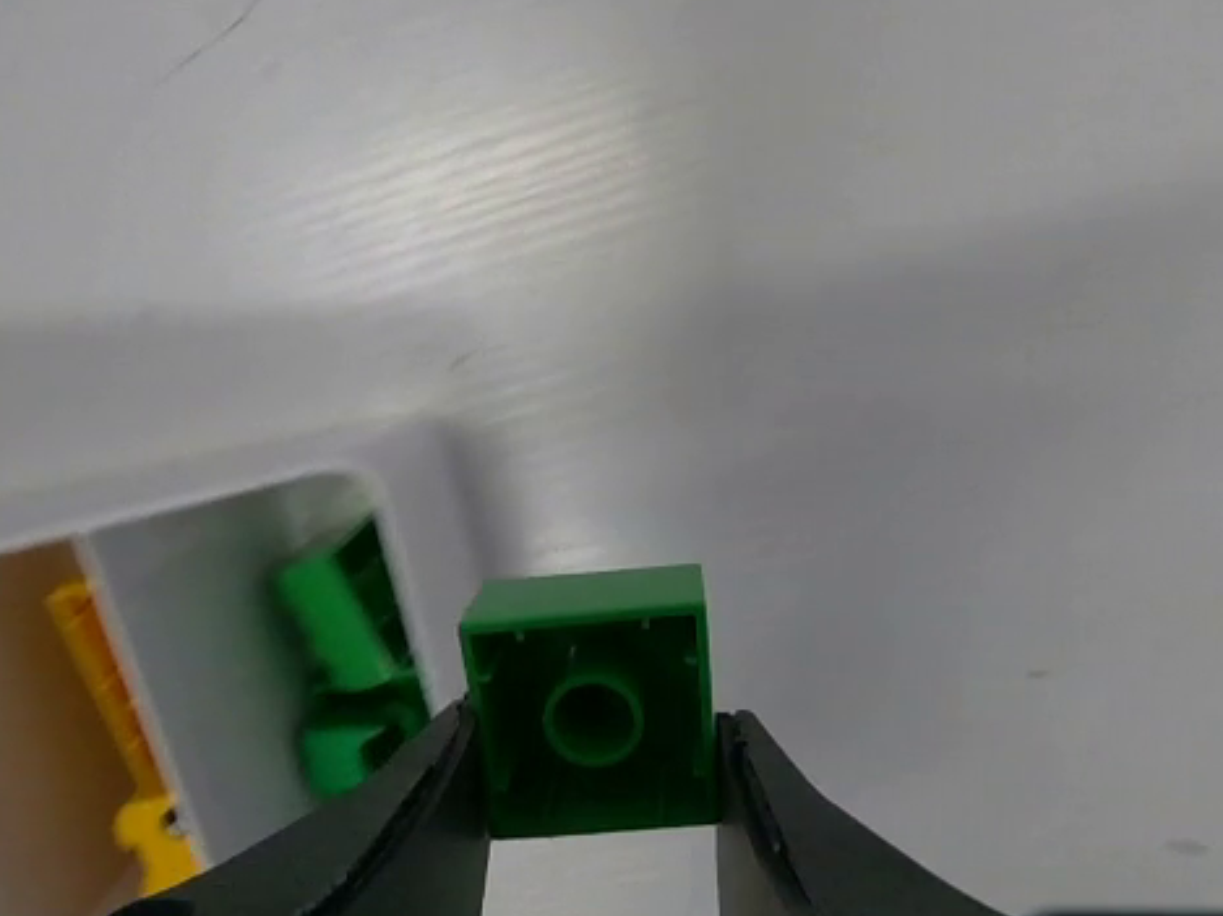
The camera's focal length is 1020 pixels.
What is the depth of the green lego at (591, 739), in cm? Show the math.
Actual size ~ 3.5 cm
Opposite edges: (579, 574), (599, 831)
Size in the image = sqrt((599 - 579)**2 + (831 - 574)**2) = 258 px
Depth = focal length * actual size / size in the image = 1020 * 3.5 / 258 = 13.8 cm
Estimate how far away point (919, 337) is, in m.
0.254
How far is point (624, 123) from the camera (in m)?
0.239
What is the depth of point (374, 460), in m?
0.252
